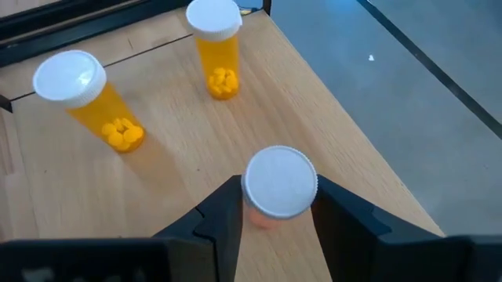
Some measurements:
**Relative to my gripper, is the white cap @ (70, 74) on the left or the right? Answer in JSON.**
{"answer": "left"}

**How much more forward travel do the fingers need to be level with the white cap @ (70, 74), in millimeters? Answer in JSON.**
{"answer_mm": 12}

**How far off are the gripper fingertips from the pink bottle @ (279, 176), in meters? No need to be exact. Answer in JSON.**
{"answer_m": 0.02}

